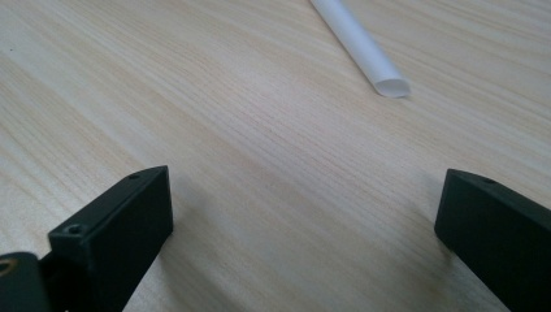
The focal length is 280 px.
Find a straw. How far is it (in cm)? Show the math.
Pixel: (360, 48)
Endpoints: (350, 55), (370, 39)
Span in the image = sqrt((370 - 350)**2 + (55 - 39)**2) = 26 px
Actual span ~ 1.1 cm
Depth = focal length * actual span / span in the image = 280 * 1.1 / 26 = 11.8 cm
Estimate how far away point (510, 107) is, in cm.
12.4
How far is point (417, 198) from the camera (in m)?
0.105
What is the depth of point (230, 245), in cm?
9.7
